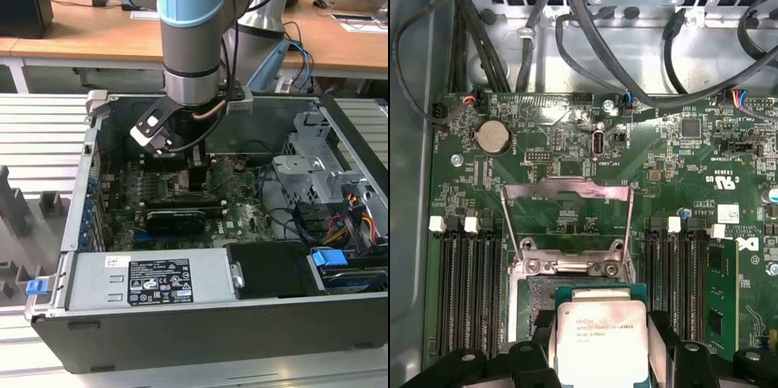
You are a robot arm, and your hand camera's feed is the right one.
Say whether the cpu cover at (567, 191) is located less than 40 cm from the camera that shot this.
Yes.
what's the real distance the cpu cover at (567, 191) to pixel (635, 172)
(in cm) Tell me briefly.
The 3D distance between the cpu cover at (567, 191) and pixel (635, 172) comes to 4.3 cm.
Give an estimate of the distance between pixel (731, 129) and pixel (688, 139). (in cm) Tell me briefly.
The Euclidean distance from pixel (731, 129) to pixel (688, 139) measures 2.7 cm.
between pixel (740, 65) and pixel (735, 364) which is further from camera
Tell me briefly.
Of pixel (740, 65) and pixel (735, 364), the more distant from the viewpoint is pixel (740, 65).
